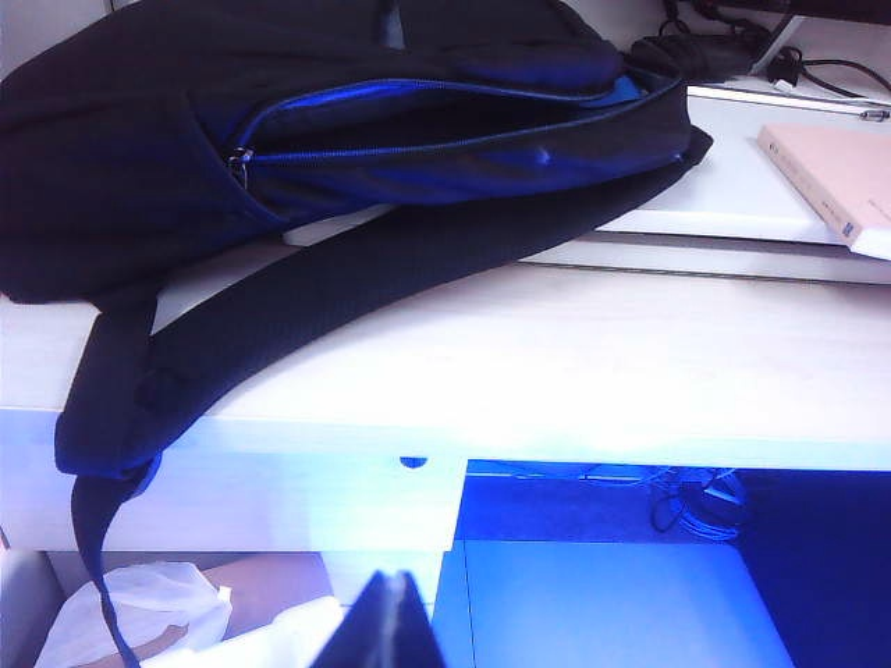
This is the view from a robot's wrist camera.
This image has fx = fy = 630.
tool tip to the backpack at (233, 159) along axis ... 9.9 inches.
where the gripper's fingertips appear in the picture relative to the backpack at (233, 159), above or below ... Below.
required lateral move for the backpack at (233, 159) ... Left.
